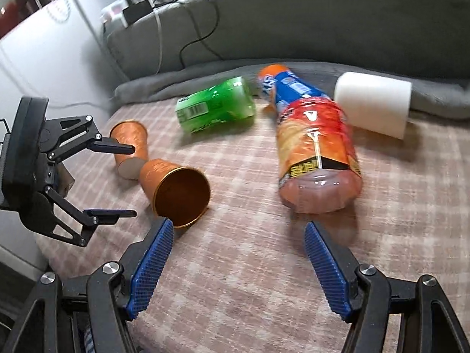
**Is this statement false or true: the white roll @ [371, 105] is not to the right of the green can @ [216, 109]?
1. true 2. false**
2

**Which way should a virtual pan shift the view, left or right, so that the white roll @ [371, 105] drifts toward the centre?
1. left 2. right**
2

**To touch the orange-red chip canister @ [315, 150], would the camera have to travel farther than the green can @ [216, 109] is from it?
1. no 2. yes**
1

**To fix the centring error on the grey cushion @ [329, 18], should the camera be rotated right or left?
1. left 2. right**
2

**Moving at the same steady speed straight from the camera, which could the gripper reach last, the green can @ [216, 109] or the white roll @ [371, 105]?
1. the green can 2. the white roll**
1

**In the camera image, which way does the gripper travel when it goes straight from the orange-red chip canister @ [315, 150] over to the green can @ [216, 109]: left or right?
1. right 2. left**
2

